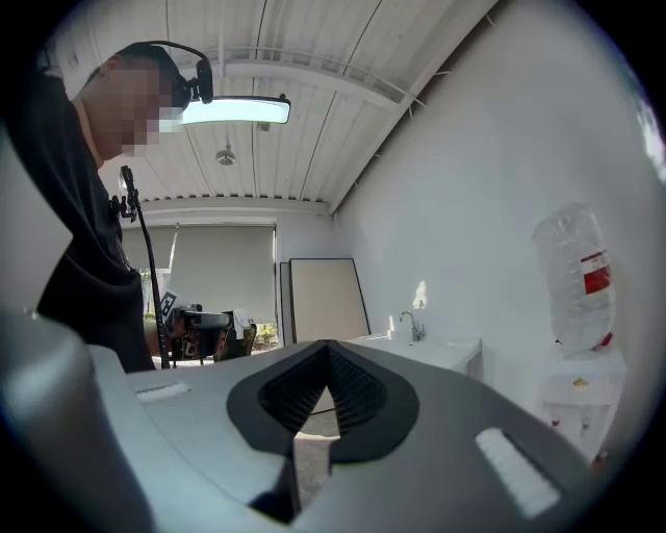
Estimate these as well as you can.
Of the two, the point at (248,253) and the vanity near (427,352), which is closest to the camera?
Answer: The nearer one is the vanity near (427,352).
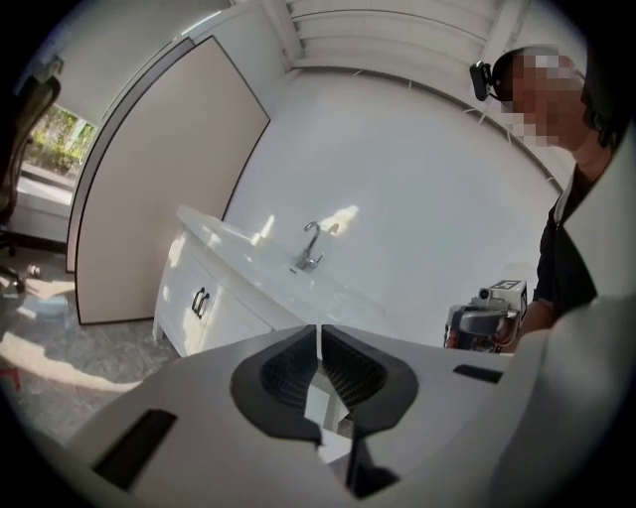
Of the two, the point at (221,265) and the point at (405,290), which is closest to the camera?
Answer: The nearer one is the point at (221,265).
